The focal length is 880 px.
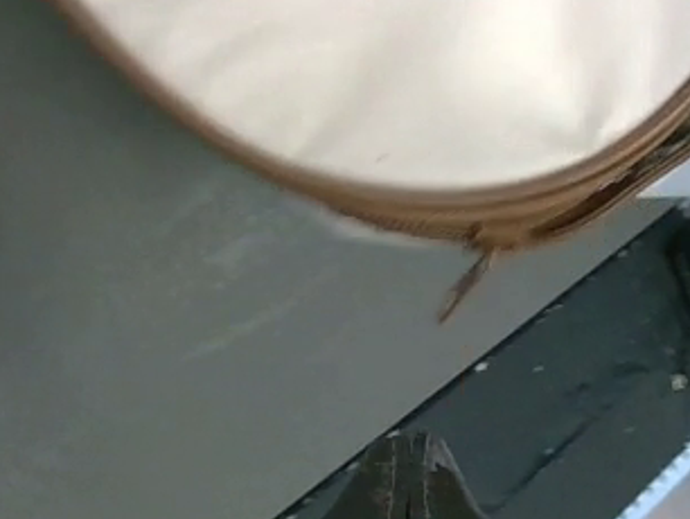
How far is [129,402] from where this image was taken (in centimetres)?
31.7

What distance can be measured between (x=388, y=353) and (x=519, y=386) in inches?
2.85

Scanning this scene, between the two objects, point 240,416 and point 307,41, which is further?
point 240,416

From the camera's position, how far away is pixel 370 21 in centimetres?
16.1

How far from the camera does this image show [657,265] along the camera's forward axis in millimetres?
447

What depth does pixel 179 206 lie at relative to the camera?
0.33 m

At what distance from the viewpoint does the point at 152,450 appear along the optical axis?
0.32 meters

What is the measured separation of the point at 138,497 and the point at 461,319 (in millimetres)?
157

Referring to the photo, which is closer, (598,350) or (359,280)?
(359,280)

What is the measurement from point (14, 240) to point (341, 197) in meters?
0.17

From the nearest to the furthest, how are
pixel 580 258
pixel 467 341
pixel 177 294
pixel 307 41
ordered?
1. pixel 307 41
2. pixel 177 294
3. pixel 467 341
4. pixel 580 258

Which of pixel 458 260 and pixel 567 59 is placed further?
pixel 458 260

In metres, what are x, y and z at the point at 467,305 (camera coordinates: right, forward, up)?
(0.055, 0.391, -0.021)

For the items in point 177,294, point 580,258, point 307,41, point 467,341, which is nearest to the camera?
point 307,41

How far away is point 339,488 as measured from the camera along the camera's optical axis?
0.36m

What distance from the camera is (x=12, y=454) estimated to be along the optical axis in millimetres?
297

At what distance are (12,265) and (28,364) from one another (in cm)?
3.3

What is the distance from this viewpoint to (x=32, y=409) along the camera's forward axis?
0.30 meters

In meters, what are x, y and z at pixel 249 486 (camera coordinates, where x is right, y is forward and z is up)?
(-0.037, 0.338, -0.088)

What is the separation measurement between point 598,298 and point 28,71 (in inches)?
10.72

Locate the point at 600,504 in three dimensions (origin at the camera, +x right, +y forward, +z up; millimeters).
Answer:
(128, 423, -122)

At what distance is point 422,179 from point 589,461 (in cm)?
29.9

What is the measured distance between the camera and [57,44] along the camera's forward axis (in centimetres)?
30.7
